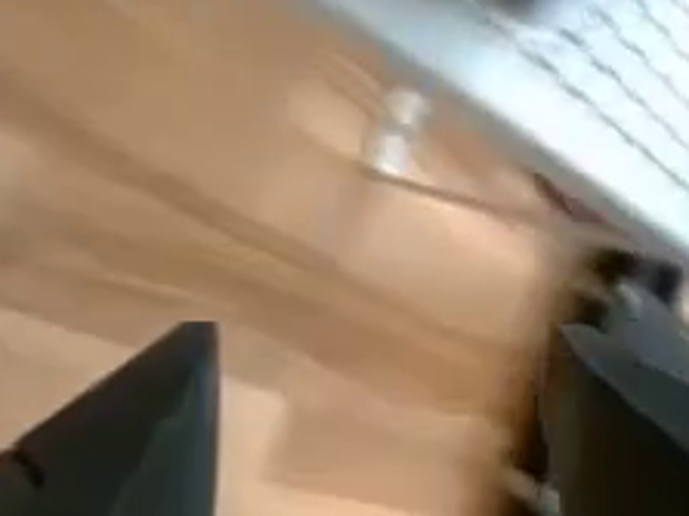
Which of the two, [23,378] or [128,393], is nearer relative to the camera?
[128,393]

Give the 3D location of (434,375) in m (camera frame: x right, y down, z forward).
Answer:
(0.039, 0.051, 0.450)

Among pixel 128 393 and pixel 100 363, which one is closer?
pixel 128 393

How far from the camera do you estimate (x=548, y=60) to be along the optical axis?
0.183 metres

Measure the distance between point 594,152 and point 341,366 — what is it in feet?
0.677

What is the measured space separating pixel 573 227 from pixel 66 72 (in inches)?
12.19

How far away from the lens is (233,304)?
0.340 metres

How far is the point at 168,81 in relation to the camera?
29.3cm

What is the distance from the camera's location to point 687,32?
0.736ft

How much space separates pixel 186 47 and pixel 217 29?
14 millimetres

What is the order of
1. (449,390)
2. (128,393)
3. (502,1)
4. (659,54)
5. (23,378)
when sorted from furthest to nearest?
(449,390)
(23,378)
(659,54)
(502,1)
(128,393)

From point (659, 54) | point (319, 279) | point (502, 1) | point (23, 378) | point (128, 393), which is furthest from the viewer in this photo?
point (319, 279)

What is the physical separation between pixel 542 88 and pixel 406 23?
43 millimetres

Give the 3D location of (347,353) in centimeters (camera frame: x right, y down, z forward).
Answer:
(0.1, 3.7, 39.7)

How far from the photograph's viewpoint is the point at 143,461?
7.1 cm

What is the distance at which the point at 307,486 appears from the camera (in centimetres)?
40.4

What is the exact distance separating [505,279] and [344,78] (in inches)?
6.31

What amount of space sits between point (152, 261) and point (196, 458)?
0.225 m

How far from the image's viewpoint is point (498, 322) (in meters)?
0.478

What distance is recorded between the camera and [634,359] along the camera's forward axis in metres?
0.092

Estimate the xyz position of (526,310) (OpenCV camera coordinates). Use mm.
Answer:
(88, 25, 496)

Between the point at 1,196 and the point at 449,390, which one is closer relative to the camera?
the point at 1,196

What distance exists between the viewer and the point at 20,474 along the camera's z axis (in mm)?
69
